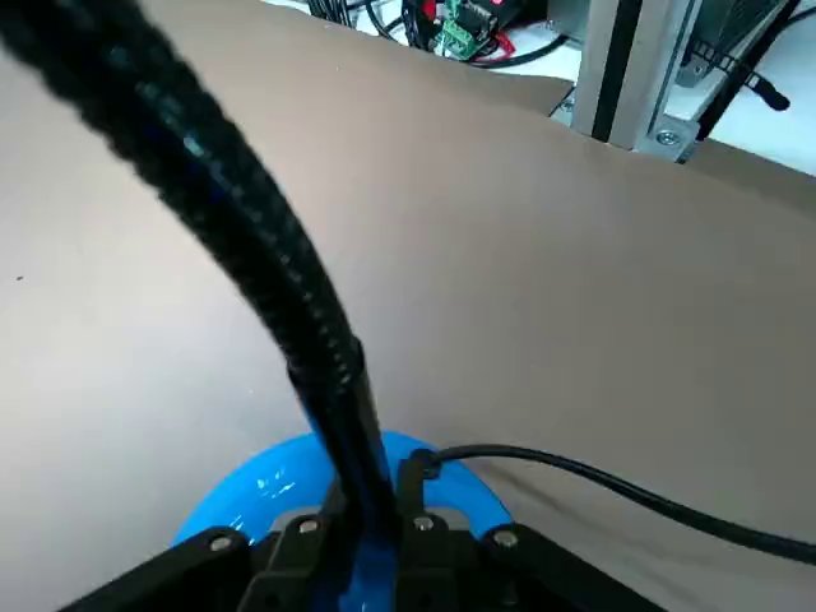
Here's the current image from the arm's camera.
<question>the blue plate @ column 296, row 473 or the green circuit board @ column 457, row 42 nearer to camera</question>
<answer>The blue plate @ column 296, row 473 and the green circuit board @ column 457, row 42 differ in depth, and the closer of them is the blue plate.</answer>
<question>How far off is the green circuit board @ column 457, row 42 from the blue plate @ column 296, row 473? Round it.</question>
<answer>The straight-line distance between the blue plate @ column 296, row 473 and the green circuit board @ column 457, row 42 is 30 centimeters.</answer>
